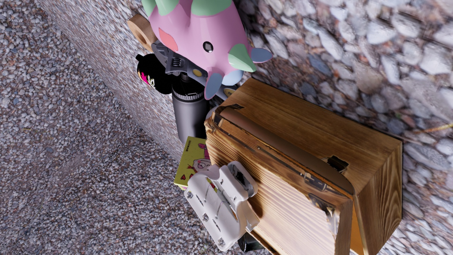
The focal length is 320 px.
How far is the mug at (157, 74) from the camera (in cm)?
85.8
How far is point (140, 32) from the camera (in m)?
0.792
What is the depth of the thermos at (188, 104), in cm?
77.5
